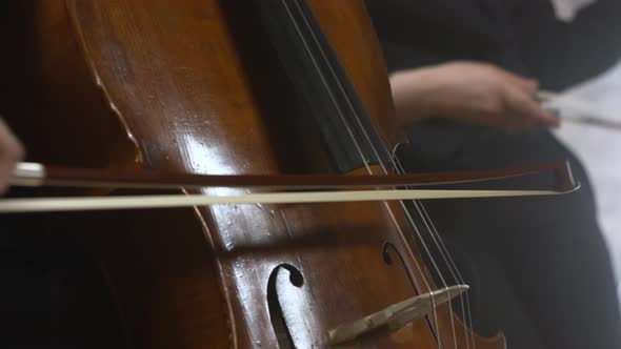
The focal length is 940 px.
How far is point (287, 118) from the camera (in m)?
0.69
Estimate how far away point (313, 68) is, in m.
0.71
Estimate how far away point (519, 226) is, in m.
0.98
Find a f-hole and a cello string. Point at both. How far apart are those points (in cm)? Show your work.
F-hole: pixel (406, 270), depth ≈ 68.2 cm
Cello string: pixel (424, 219), depth ≈ 74.1 cm
Gap in the image plane ≈ 4.0 cm
Depth gap = 74.1 − 68.2 = 5.9 cm
Distance = √(gap in the image plane² + depth gap²) = √(4.0² + 5.9²) = 7.1 cm
